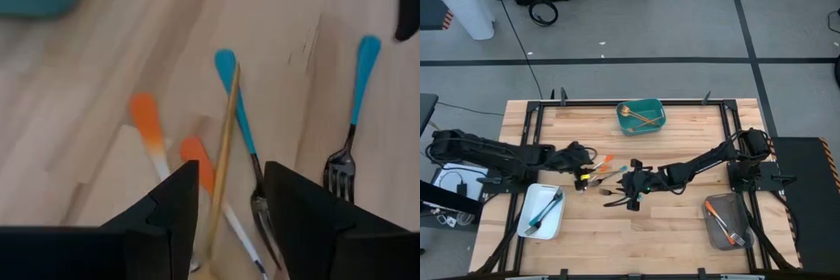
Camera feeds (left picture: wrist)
[request] If the gripper moves 20 cm in the direction it points, is it still short of the gold fork at (226, 133), or not?
[reply] no
